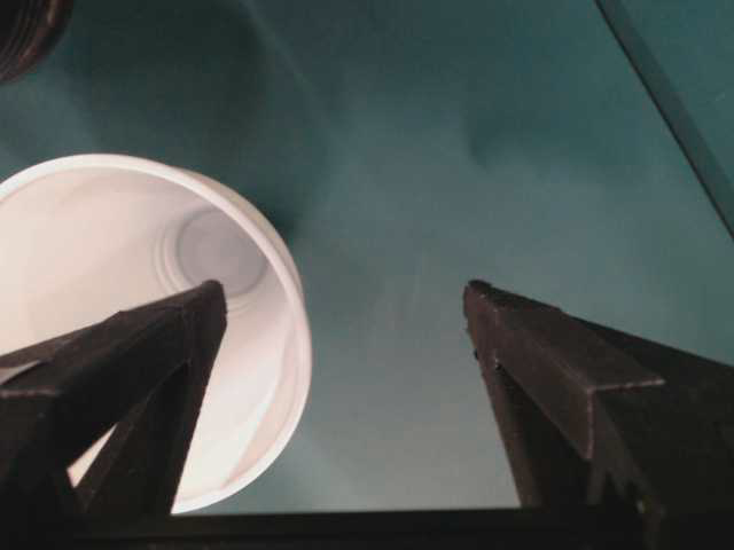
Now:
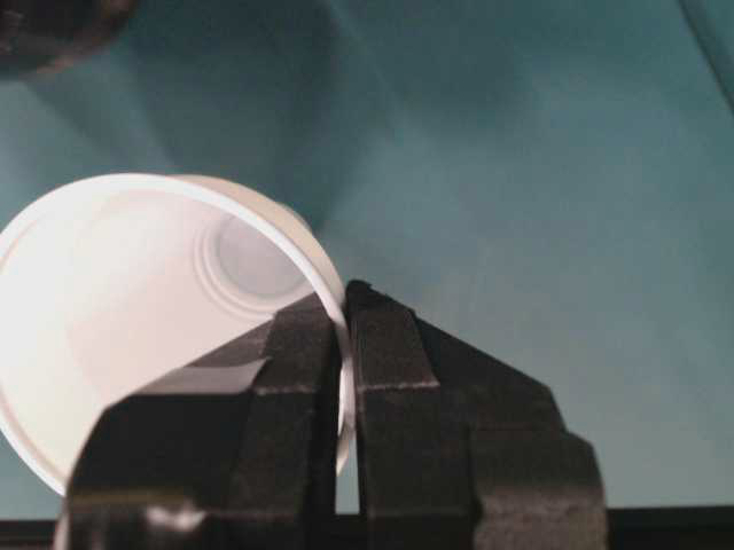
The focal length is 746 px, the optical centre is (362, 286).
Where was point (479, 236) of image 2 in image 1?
[415, 241]
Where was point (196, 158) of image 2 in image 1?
hidden
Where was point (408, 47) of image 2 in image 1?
[333, 53]
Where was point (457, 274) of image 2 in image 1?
[394, 280]
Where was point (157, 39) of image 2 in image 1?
[84, 52]
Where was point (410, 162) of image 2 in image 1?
[341, 168]
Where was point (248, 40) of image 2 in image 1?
[173, 51]
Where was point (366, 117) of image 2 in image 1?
[295, 124]
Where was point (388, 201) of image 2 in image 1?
[321, 208]
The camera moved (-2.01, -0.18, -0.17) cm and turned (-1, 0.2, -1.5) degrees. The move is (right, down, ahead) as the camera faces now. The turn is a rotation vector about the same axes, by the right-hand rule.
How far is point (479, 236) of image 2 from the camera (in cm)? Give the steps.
Same point in image 1: (415, 241)
Lens distortion: small
Without the rotation = (415, 241) rotated by (1, -0.2, 1.5) degrees = (414, 229)
Parallax in x = 414 - 479 = -65 px
Pixels from centre = 414 - 362 = 52 px
Depth = (focal length * move right - pixels from centre * move ahead) / parallax = (746 * (-2.01) - 52 * (-0.17)) / (-65) = (-1499.46 - (-8.84)) / (-65) = -1490.62 / (-65) = 22.9 cm
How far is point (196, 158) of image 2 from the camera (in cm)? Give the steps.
Same point in image 1: hidden, so can't triangulate
Depth by eye: about 22.5 cm
